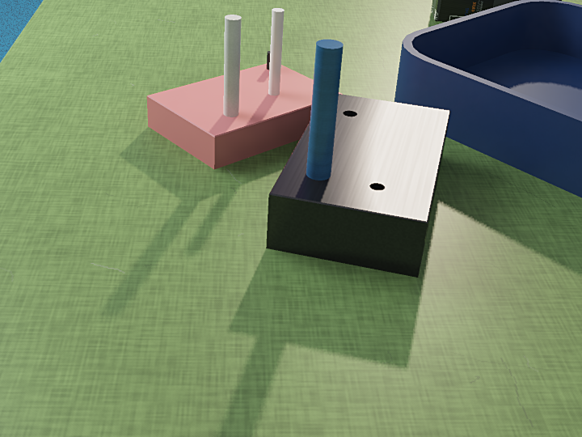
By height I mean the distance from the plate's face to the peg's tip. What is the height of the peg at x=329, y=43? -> 0.055 m
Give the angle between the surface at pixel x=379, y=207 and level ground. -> 0°
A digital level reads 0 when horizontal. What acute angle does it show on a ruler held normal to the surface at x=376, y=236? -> 0°
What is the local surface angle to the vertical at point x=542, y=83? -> 90°
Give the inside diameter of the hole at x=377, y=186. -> 0.006 m
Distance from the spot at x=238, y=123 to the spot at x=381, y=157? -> 0.077 m
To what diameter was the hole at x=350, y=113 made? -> 0.007 m
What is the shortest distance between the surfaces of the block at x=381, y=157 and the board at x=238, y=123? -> 0.005 m
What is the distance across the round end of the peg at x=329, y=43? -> 0.010 m
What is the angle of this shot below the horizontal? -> 32°
